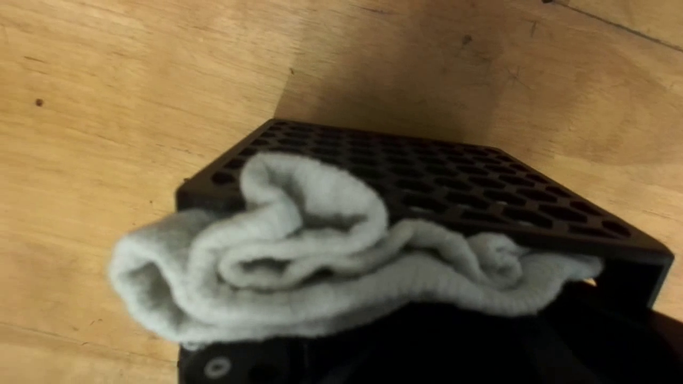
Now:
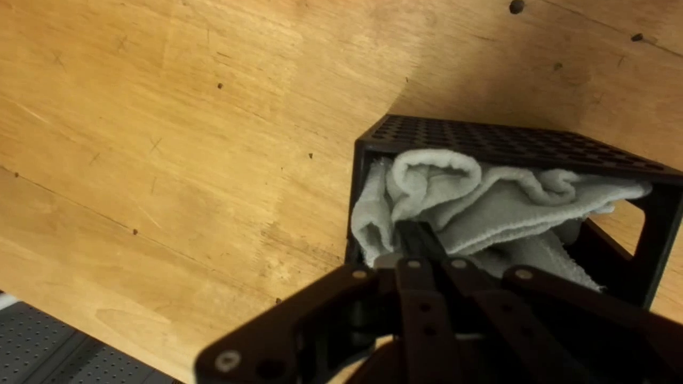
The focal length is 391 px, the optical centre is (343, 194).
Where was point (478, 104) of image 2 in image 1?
[383, 93]
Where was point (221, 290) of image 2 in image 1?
[101, 365]
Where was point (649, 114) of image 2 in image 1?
[569, 86]
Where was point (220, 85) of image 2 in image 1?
[39, 102]
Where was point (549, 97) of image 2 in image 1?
[461, 77]
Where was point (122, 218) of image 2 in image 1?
out of view
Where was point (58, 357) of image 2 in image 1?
out of view
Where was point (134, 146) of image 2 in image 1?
out of view
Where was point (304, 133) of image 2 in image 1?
[171, 153]
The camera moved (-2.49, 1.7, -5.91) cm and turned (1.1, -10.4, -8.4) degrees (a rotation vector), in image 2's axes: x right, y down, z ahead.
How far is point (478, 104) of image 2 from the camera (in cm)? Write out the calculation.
Same point in image 1: (383, 93)
Lens distortion: small
With the camera's turn undone = (383, 93) rotated by (-1.1, 10.4, 8.4) degrees = (471, 110)
Parallax in x = 471 - 478 = -7 px, too small to triangulate
Depth by eye ~ 28.2 cm
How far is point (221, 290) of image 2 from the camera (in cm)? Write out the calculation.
Same point in image 1: (101, 365)
Lens distortion: small
With the camera's turn undone = (101, 365) rotated by (-1.1, 10.4, 8.4) degrees = (168, 329)
Parallax in x = 168 - 221 = -53 px
Pixels from centre = 168 - 343 = -175 px
Depth = (focal length * move right - pixels from centre * move ahead) / parallax = (391 * (-2.49) - (-175) * (-5.91)) / (-53) = (-973.59 - 1034.25) / (-53) = -2007.84 / (-53) = 37.9 cm
